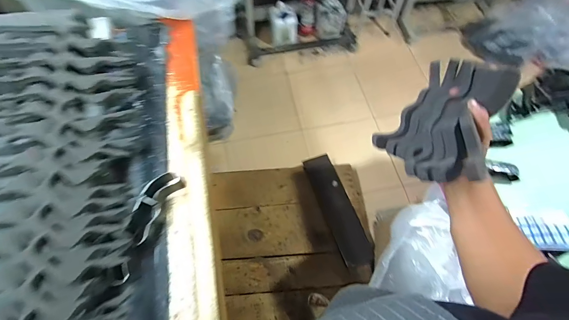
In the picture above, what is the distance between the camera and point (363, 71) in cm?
196.2

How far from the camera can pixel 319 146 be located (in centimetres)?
182.3

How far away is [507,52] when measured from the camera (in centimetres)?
200.2

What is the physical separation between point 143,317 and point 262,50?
1.967 metres

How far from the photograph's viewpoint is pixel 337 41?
2153mm

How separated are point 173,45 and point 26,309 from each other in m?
0.610

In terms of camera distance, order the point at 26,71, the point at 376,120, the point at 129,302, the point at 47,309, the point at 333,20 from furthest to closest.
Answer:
1. the point at 333,20
2. the point at 376,120
3. the point at 26,71
4. the point at 129,302
5. the point at 47,309

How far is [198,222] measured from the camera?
0.492 meters

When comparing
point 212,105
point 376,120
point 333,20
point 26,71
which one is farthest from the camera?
point 333,20

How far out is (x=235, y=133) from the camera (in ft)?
6.144

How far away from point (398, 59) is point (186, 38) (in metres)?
1.567

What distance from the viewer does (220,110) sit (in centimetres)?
121.7

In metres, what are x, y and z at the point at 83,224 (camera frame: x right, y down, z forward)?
(-0.339, 0.108, 0.469)

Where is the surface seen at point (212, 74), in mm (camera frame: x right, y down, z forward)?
(-301, -358, 1170)

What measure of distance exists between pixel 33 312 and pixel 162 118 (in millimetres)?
398

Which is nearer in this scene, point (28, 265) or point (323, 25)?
point (28, 265)

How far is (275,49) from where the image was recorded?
6.677 feet

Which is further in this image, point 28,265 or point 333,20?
point 333,20

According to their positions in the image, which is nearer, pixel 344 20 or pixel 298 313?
pixel 298 313

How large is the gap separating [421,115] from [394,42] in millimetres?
1809

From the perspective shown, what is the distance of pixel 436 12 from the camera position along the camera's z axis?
220.4 centimetres

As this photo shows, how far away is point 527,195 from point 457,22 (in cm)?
168.6

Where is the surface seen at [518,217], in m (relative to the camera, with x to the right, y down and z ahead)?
(0.669, 0.166, 0.798)
